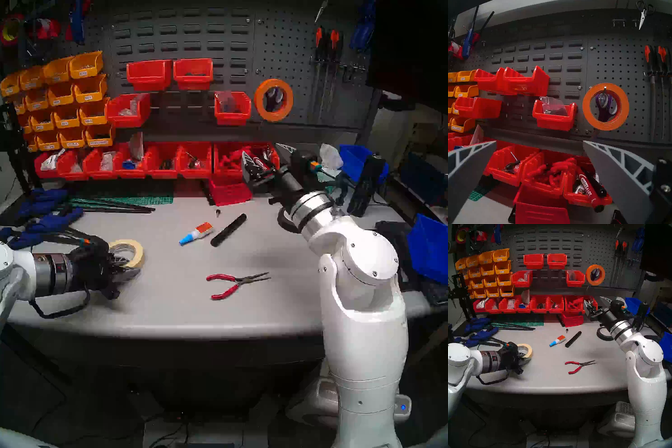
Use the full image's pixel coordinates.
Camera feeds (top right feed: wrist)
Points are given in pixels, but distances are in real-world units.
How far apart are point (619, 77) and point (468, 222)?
60.9cm

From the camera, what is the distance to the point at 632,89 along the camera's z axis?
1.435ft

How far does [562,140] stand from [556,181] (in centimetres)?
19.1

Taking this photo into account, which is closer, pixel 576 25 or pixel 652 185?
pixel 652 185

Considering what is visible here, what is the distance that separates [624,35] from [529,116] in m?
0.47

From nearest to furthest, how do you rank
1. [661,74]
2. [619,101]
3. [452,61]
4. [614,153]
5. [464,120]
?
[614,153]
[619,101]
[661,74]
[464,120]
[452,61]

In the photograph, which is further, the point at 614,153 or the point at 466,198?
the point at 614,153

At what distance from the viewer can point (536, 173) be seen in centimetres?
31.4

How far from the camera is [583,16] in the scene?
0.48 metres

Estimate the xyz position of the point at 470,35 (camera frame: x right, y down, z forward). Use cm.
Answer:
(-39.3, -34.6, 47.7)

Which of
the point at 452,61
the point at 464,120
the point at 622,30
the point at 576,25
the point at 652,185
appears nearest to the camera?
the point at 652,185

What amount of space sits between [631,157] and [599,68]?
1.442ft

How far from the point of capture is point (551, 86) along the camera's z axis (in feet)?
1.62

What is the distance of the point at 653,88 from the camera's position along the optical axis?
0.40 metres

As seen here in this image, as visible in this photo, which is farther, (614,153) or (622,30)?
(622,30)

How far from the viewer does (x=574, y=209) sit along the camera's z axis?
0.37m

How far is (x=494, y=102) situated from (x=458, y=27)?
2.981 ft

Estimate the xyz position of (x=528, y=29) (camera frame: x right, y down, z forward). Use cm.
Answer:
(-13.5, -37.0, 53.3)

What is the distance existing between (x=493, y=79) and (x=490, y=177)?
0.40 meters

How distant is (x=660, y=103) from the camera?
0.41 metres

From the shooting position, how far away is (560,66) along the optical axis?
49.0 centimetres

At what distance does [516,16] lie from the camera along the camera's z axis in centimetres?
68.5

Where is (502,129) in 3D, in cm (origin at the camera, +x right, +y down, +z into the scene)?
(-24.4, 7.5, 53.0)
